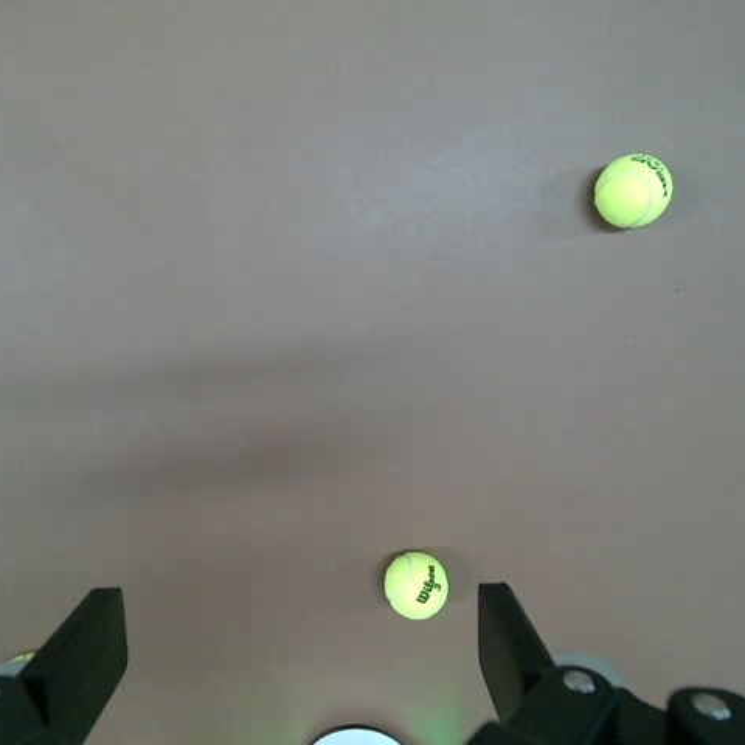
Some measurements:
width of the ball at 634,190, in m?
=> Roughly 0.066 m
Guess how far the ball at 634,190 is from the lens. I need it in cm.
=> Roughly 54.0 cm
